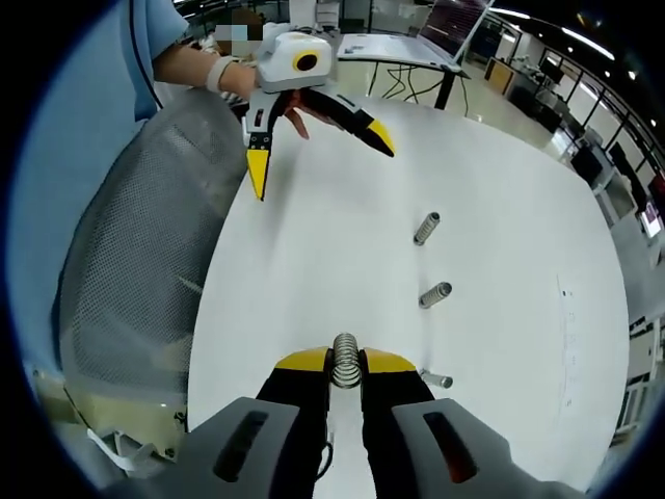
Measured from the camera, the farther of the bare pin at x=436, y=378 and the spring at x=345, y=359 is the bare pin.
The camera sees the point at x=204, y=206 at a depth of 28 centimetres.
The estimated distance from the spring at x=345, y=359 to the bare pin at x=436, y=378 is 11 centimetres.
